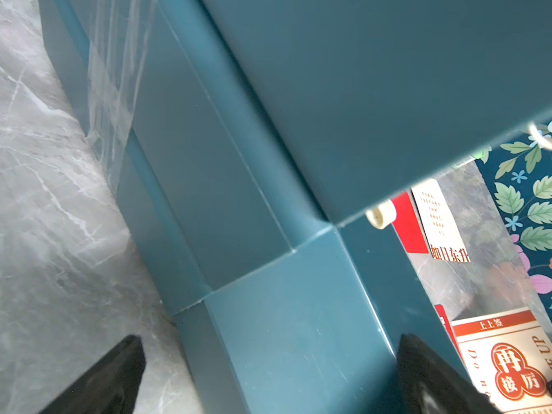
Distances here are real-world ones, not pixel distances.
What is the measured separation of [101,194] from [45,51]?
0.394ft

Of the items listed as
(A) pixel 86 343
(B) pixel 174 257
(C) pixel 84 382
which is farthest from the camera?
(A) pixel 86 343

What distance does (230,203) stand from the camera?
0.086 metres

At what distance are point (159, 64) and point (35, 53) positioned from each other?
0.188m

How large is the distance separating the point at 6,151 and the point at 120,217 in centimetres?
7.4

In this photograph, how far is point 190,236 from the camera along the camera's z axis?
11.8 centimetres

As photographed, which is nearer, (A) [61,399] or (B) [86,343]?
(A) [61,399]

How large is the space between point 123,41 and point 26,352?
0.150m

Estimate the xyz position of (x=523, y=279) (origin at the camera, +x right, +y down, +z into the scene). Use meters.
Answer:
(0.484, 0.131, 0.537)

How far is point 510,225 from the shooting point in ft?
2.145

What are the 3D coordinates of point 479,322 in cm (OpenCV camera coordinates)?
(25.2, 13.3, 34.2)

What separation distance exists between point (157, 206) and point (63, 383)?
10.1cm

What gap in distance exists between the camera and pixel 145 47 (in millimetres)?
94

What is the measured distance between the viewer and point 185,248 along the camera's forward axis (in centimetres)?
12.4

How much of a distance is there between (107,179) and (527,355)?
0.454 meters

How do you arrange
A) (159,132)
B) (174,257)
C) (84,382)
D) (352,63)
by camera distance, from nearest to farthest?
(352,63), (84,382), (159,132), (174,257)

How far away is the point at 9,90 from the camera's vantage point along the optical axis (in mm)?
180

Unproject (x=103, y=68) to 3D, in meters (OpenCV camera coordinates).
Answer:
(-0.081, -0.061, 0.126)

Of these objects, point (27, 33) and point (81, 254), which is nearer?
point (81, 254)

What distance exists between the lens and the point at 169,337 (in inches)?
6.96

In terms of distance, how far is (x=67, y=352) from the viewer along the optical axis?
0.149m

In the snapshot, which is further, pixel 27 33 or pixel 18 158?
pixel 27 33

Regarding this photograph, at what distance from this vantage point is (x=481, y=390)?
1.014 feet
